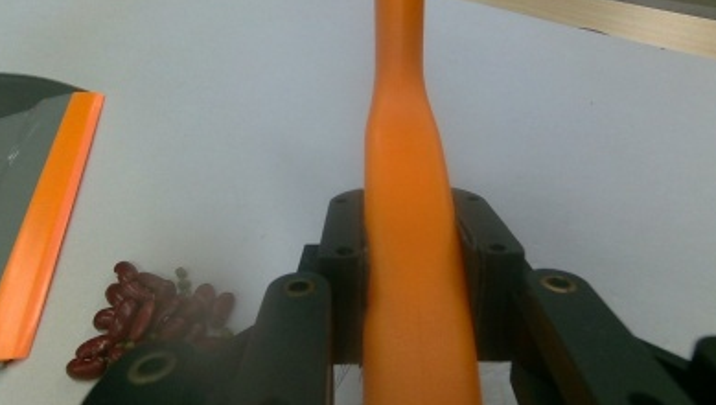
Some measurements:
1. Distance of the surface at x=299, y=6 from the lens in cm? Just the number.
32.5
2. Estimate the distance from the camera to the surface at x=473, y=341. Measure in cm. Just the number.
7.5
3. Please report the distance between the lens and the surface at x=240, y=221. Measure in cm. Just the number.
19.4
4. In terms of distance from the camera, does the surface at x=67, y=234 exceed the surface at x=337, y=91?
No
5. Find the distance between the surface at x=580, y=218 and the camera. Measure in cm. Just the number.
18.4
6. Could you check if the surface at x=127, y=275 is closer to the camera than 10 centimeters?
No
